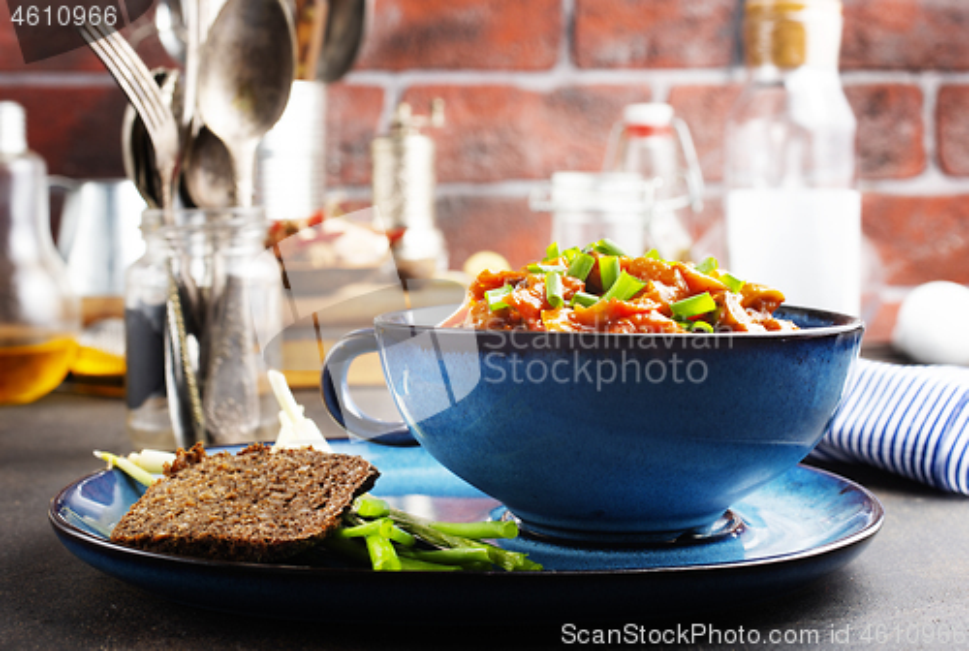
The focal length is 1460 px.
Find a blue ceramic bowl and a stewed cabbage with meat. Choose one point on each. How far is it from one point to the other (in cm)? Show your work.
Blue ceramic bowl: at (603, 415), depth ≈ 45.9 cm
Stewed cabbage with meat: at (617, 295), depth ≈ 50.1 cm
Gap across the image ≈ 4.0 cm
Depth gap = 50.1 − 45.9 = 4.2 cm
Straight-line distance = √(gap across the image² + depth gap²) = √(4.0² + 4.2²) = 5.8 cm
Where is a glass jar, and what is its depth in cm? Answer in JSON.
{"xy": [208, 322], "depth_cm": 68.2}
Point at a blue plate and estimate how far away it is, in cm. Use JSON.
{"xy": [566, 588], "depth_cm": 41.3}
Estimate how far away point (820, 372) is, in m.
0.471
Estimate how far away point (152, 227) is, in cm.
68.5
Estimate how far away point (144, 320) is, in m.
0.706
